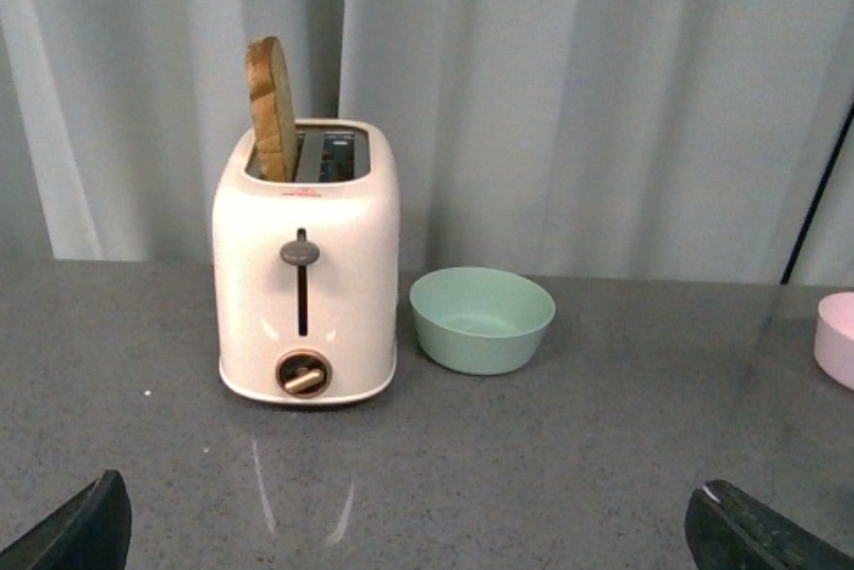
Input: Measure the sideways offset of the brown slice at pixel (267, 83) from the jaws. Use centimetres. Use a full sentence.
Output: Relative to the jaws, the side-to-side position of the brown slice at pixel (267, 83) is 5.7 cm left.
Input: What about the toaster at pixel (303, 247), within 71 cm of the jaw tips?
Output: yep
Input: How much approach distance remains between the fingertips and the brown slice at pixel (267, 83), in centimetres? Use a full sentence.
Output: Along where the gripper points, the separation between its tips and the brown slice at pixel (267, 83) is 42.6 cm.
